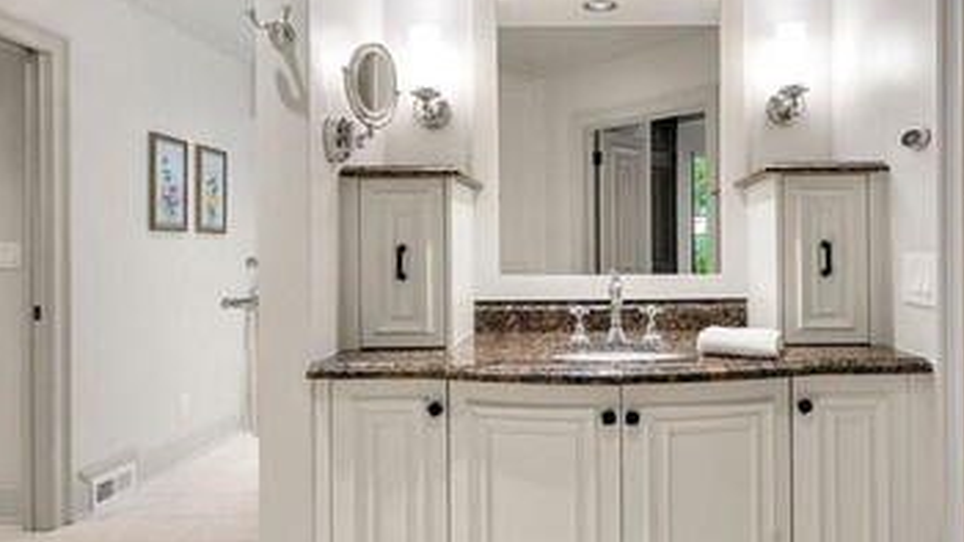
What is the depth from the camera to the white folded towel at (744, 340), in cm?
196.4
